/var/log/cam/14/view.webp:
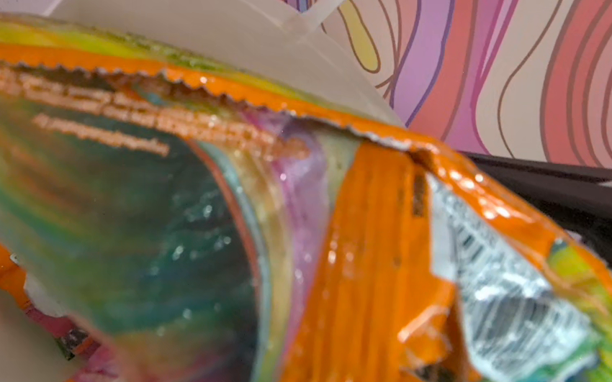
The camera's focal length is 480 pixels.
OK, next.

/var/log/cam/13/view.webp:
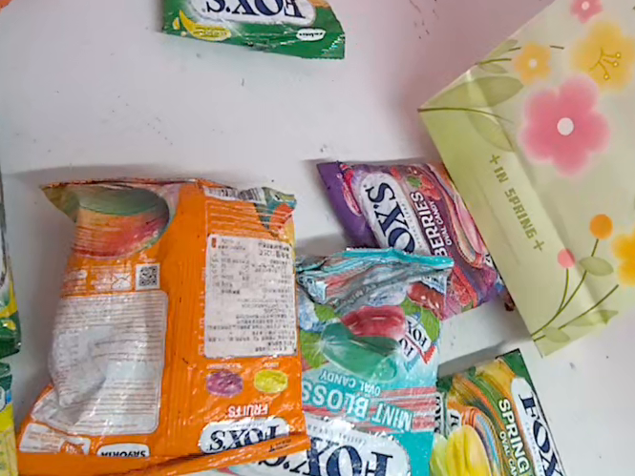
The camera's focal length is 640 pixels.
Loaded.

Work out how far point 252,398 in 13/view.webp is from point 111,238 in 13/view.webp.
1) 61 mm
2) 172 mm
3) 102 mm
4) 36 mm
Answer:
3
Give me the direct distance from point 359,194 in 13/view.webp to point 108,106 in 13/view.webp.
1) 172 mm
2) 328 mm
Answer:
1
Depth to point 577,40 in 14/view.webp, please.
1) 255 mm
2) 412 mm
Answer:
2
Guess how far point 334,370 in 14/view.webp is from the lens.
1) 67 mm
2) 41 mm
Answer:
1
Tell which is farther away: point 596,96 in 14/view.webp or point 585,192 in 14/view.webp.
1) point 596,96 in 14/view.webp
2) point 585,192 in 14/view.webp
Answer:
1
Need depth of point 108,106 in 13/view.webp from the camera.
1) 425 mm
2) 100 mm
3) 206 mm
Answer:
1
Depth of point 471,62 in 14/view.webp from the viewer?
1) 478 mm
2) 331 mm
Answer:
1
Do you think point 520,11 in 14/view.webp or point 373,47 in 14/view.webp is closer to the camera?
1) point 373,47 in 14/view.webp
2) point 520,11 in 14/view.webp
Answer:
2
